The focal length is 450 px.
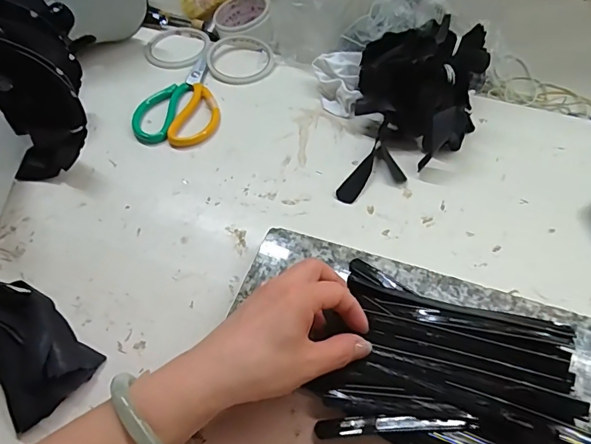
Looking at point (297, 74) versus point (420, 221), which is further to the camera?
point (297, 74)

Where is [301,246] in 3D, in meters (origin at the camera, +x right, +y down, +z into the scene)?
(0.006, 0.022, 0.414)

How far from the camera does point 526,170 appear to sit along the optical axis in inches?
19.54

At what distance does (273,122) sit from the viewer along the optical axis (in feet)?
1.807

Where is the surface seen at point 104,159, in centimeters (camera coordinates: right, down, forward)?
(-22.0, -7.2, 51.7)

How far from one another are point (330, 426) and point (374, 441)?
0.106 ft

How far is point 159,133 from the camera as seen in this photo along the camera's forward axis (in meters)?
0.535

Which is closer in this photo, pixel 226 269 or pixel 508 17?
pixel 226 269

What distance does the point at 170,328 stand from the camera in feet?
1.295

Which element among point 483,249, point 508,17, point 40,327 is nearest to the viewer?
point 40,327

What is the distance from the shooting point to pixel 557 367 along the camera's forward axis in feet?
1.076

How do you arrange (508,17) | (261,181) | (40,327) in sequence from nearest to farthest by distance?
1. (40,327)
2. (261,181)
3. (508,17)

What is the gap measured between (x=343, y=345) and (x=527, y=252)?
0.756 feet

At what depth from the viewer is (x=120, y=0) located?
580mm

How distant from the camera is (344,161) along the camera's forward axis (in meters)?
0.508

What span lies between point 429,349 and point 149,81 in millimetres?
492

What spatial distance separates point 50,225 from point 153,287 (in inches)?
5.34

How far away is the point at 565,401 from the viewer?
1.027 feet

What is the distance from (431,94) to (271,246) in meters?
0.262

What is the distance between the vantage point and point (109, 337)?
0.389m

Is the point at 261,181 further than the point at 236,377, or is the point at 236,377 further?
the point at 261,181

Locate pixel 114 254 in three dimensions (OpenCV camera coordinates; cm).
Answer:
(-17.7, 3.2, 43.8)

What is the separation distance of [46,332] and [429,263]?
0.345 metres
